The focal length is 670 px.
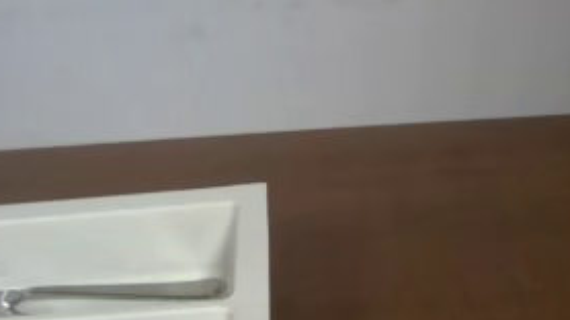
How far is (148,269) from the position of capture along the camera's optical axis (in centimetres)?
42.1

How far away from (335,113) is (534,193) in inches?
8.01

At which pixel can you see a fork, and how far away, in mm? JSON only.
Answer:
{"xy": [101, 292], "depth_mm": 408}

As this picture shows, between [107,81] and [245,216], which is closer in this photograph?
[245,216]

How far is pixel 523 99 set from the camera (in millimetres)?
614

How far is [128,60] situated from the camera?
604 millimetres

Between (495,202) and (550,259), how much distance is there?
0.078 metres

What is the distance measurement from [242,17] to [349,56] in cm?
9.8

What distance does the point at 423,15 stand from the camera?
58.4 centimetres

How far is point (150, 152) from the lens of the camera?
0.604 meters

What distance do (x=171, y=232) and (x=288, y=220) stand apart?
0.100 meters

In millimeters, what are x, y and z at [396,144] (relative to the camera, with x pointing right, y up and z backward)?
(99, 12, -585)

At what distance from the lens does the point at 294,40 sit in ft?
1.948

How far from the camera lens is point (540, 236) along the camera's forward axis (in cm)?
43.7

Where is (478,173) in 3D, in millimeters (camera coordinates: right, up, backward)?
(155, -11, -526)

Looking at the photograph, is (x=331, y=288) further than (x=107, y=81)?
No

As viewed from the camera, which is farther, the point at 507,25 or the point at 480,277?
the point at 507,25

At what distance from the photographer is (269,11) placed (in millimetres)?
584
